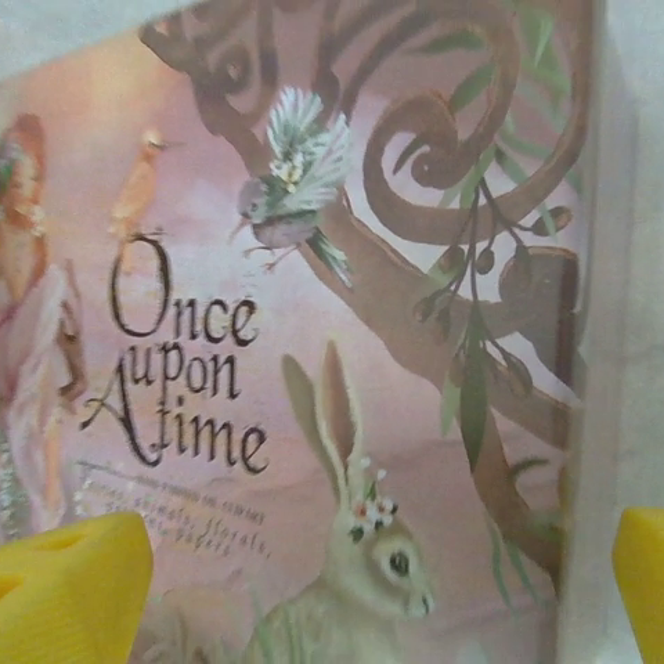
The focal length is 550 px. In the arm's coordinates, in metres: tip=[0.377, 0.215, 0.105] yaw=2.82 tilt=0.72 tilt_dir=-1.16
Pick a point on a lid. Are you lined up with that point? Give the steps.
Lid: pixel (296, 318)
Going straight down, the gripper lands at: (402, 526)
Offset right in the picture ≈ -0.023 m
Offset up in the picture ≈ 0.039 m
Picture right, in the arm's axes = (cos(yaw), sin(yaw)) = (cos(2.82), sin(2.82)) = (-0.949, 0.316)
Picture up, in the arm's axes = (-sin(yaw), cos(yaw)) = (-0.316, -0.949)
Move = offset right · picture right + offset up · picture up = -0.023 · (-0.949, 0.316) + 0.039 · (-0.316, -0.949) = (0.010, -0.044) m
Goal = tip + move = (0.377, 0.215) + (0.010, -0.044) = (0.387, 0.171) m
Length of the move = √(0.010² + (-0.044)²) = 0.045 m
Lined up (within 0.02 m)? 0.045 ≥ 0.02, so no
